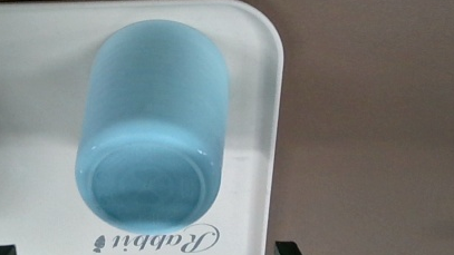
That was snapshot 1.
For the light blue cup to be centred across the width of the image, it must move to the right.
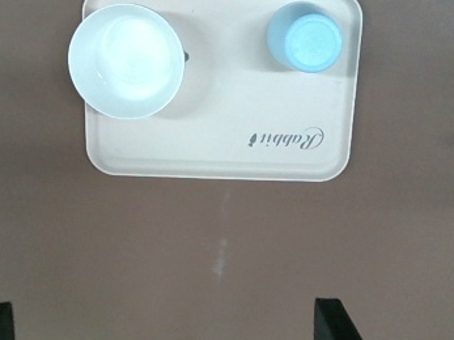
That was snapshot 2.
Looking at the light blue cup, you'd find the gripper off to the left in this shot.
